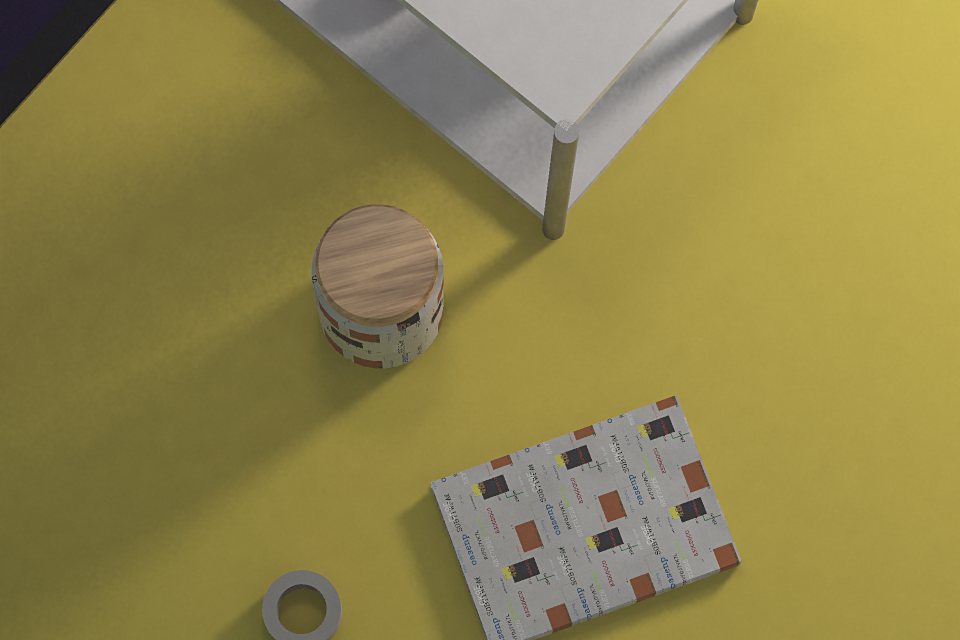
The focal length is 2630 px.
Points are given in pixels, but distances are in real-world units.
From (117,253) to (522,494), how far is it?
315mm

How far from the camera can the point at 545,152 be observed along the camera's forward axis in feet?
5.771

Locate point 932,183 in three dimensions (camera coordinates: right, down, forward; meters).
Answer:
(0.304, -0.092, 1.769)

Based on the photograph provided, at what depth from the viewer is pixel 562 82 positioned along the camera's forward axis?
5.133ft

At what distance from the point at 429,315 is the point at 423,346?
0.208 ft

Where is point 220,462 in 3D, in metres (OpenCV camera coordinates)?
(-0.169, 0.093, 1.717)

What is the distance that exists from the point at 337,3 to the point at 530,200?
19.0cm

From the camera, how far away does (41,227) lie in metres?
1.755

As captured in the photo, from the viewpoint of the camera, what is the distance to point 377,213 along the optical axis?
5.369ft

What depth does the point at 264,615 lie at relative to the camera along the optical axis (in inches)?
65.89

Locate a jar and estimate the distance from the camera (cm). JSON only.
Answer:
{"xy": [379, 286], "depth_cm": 162.5}

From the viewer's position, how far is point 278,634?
1671 millimetres

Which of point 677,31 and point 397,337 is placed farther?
point 677,31

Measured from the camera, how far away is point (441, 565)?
1.702 m

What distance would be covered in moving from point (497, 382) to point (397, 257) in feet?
0.473

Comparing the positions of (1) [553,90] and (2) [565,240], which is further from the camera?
(2) [565,240]

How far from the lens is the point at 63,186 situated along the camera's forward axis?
176.2cm

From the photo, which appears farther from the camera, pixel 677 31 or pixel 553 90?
pixel 677 31
